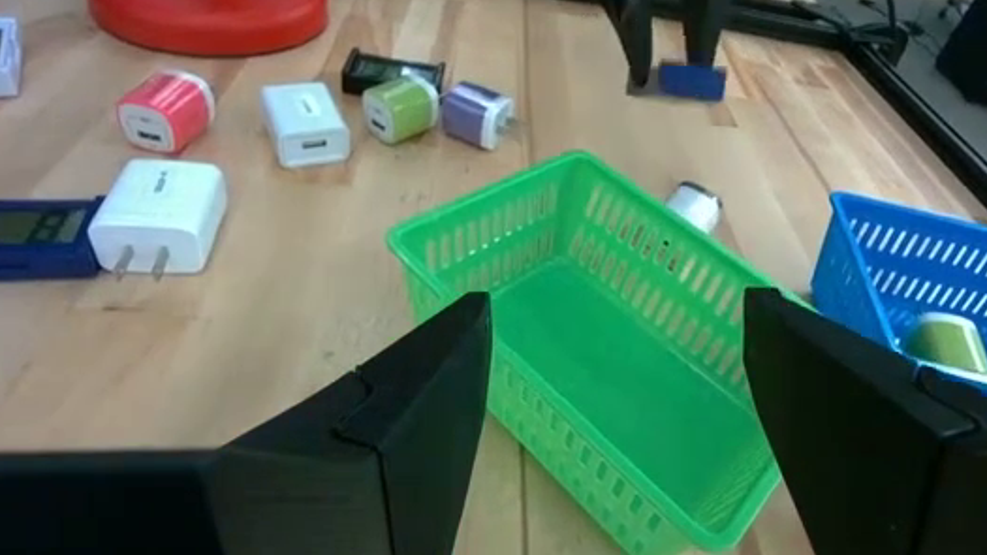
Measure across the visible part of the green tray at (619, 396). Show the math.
Physical span: about 15.2 cm
Edge pixels: (479, 192), (770, 492)
Apparent span = sqrt((770 - 479)^2 + (492 - 192)^2) = 418 px
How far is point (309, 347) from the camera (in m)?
0.247
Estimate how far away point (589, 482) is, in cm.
20.0
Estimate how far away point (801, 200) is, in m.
0.413
